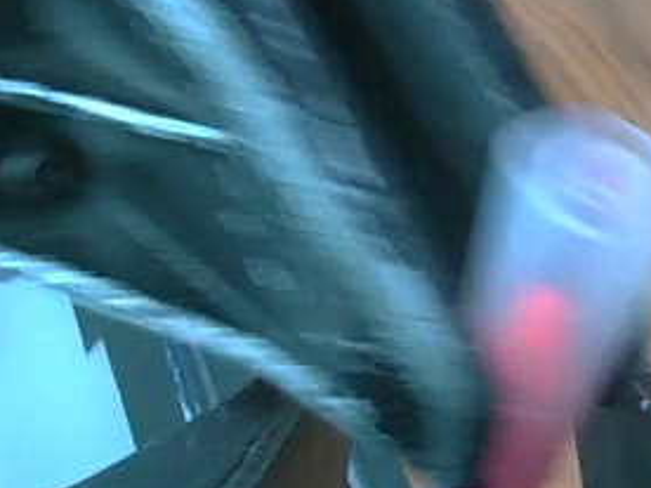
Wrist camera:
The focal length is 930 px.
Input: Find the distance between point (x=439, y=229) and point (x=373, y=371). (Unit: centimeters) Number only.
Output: 1.4
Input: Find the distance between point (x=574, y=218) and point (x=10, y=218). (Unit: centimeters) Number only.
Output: 7.2
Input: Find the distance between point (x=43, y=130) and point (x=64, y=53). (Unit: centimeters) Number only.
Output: 1.5
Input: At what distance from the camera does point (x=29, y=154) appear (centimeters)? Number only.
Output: 11.8
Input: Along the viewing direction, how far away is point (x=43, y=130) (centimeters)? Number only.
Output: 11.7
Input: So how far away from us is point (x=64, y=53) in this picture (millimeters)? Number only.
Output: 105
